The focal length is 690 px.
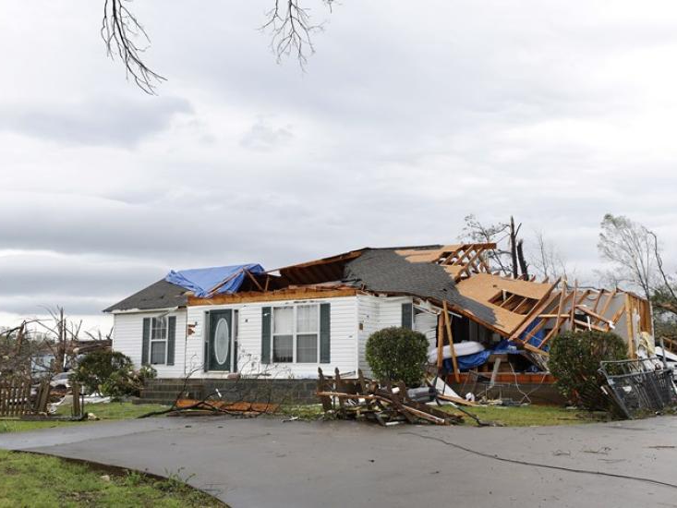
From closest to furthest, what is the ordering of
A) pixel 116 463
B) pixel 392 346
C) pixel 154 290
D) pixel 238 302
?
pixel 116 463, pixel 392 346, pixel 238 302, pixel 154 290

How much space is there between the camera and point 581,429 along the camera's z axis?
11.5 metres

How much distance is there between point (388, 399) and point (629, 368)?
602cm

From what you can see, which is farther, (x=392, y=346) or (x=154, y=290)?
(x=154, y=290)

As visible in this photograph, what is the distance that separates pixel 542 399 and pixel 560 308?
304cm

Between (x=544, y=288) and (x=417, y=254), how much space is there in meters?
4.44

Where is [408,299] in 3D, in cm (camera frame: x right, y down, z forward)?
(200, 130, 1969)

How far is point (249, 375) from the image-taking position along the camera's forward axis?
19663 mm

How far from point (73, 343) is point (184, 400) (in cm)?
1196

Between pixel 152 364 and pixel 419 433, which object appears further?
pixel 152 364

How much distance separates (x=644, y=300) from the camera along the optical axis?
22.7 meters

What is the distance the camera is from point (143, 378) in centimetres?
2292

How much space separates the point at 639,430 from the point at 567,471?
4436mm

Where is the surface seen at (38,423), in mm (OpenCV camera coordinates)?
(-6316, 3566, 14460)

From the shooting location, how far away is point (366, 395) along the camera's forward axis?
12990 mm

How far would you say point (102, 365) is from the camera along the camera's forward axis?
74.6 ft

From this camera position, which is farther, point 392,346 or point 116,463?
point 392,346

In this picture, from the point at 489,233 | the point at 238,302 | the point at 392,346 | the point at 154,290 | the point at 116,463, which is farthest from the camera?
the point at 489,233

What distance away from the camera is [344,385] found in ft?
44.5

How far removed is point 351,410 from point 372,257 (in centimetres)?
1044

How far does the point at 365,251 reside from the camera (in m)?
23.8

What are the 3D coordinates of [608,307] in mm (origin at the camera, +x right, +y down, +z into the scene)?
(7805, 1538, 20064)

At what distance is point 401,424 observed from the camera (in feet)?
40.9
